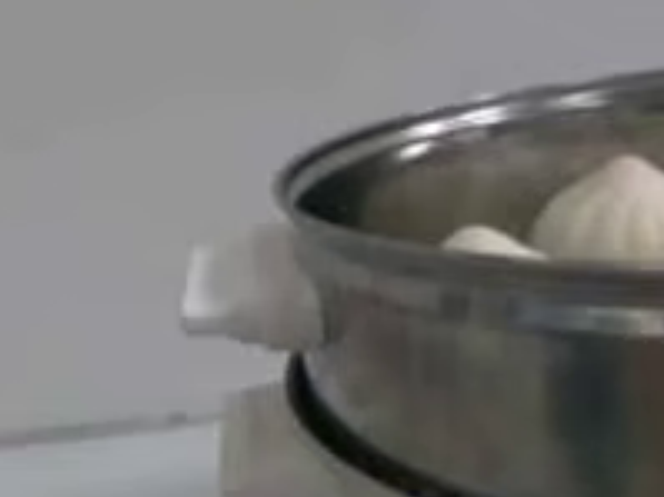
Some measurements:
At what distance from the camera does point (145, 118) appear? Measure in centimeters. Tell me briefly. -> Measured from the camera, point (145, 118) is 67.6 cm away.
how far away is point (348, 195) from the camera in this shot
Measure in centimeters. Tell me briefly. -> The estimated depth of point (348, 195) from the camera is 43.3 cm.
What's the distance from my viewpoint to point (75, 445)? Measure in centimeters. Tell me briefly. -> The distance between the lens and point (75, 445) is 70.2 cm.
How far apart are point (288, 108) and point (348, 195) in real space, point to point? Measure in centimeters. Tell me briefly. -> The distance separating point (288, 108) and point (348, 195) is roughly 26.7 cm.
